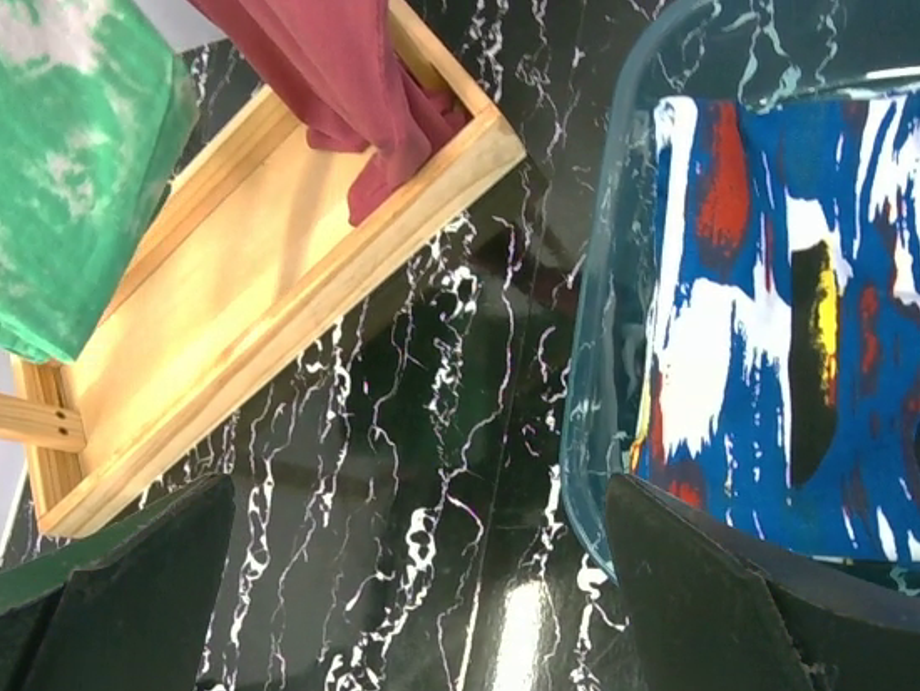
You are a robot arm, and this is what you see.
In this wrist-cam shot, is the blue basket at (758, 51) on the left or the right side of the fingers?
Right
Ignoring left-right and up-down, how far ahead of the fingers along the gripper's axis is the blue basket (mm)?
382 mm
